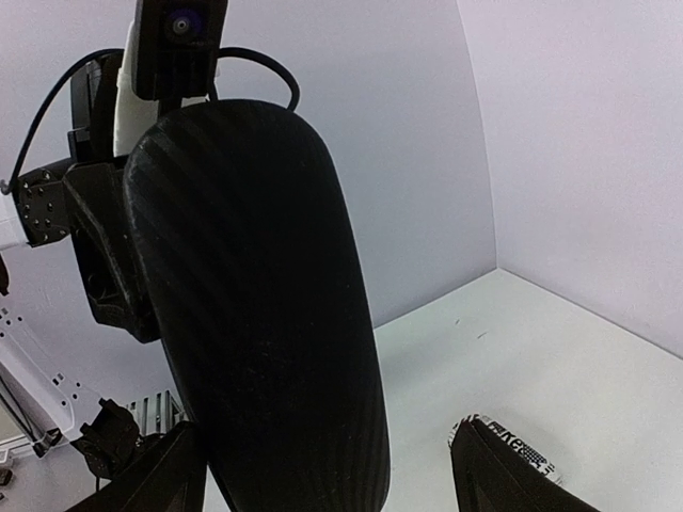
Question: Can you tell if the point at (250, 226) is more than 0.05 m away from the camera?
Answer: Yep.

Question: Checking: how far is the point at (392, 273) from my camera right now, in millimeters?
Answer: 690 mm.

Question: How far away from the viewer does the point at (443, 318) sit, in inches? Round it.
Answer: 26 in.

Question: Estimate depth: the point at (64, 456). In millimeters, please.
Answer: 486 mm.

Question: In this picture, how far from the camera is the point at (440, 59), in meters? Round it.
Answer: 0.60 m.

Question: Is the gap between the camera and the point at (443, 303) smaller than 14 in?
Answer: Nope.

